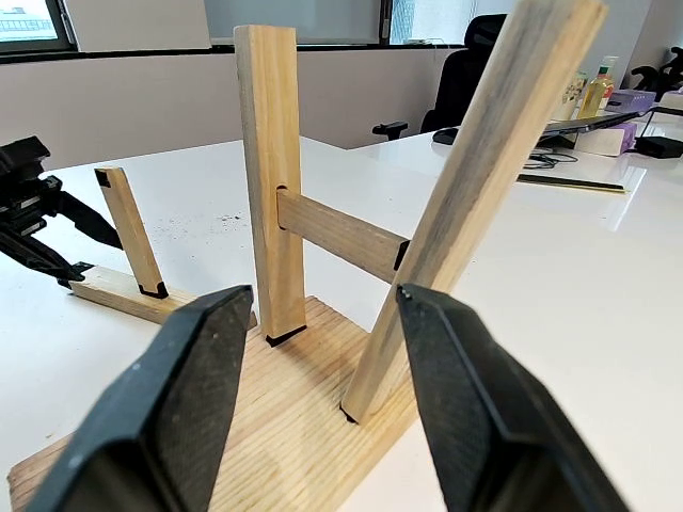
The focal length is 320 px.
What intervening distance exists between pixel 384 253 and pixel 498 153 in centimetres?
7.3

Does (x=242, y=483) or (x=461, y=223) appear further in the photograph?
(x=242, y=483)

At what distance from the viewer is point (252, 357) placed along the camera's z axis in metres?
0.25

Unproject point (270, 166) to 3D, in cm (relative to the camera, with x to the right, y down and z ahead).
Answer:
(-4.2, -6.9, 20.7)

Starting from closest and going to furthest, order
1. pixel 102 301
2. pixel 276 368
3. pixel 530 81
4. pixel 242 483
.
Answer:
pixel 530 81
pixel 242 483
pixel 276 368
pixel 102 301

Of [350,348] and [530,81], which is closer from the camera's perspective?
[530,81]

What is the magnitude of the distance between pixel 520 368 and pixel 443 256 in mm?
71

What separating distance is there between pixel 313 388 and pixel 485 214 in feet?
0.53

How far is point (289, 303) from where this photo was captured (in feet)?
0.82

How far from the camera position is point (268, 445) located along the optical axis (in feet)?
0.63

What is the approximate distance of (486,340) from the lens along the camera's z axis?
2.61 inches

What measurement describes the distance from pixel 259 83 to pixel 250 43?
19 millimetres

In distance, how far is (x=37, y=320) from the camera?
30.6 centimetres

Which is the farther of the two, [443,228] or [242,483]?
[242,483]

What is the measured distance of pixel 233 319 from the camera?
87 mm

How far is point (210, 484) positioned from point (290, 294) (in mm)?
178

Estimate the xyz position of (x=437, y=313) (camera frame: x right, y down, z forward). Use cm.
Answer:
(2.3, 0.9, 7.5)

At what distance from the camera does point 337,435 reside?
0.647 ft

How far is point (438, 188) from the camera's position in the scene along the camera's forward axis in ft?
0.40

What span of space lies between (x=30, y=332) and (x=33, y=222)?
0.331 ft

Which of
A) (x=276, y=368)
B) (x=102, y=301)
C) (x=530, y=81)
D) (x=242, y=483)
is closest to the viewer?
(x=530, y=81)

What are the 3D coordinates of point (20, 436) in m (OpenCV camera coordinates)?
(-0.213, 0.110, 0.214)

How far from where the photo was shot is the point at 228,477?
177 mm
